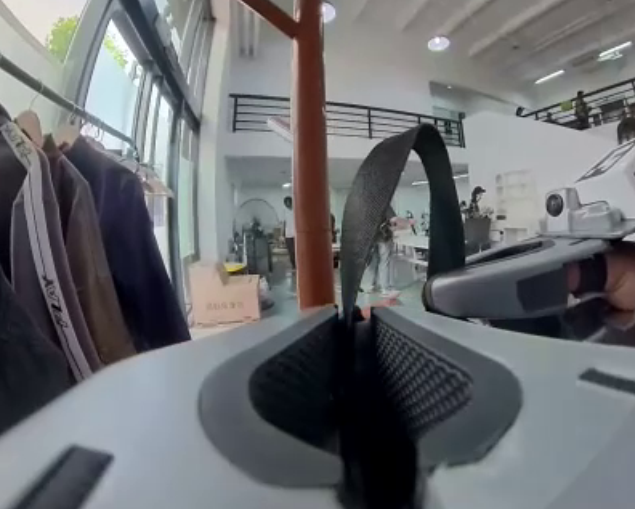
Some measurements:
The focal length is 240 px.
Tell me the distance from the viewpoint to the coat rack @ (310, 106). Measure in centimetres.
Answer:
Approximately 17.7 centimetres.
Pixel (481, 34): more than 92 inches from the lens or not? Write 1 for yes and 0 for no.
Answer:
1
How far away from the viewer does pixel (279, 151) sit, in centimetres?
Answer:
Roughly 422.5 centimetres.
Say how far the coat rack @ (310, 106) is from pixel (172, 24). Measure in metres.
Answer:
About 2.298 metres apart.
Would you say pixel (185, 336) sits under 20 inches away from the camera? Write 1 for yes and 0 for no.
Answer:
0
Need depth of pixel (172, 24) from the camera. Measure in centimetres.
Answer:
Estimated at 125.4 centimetres.
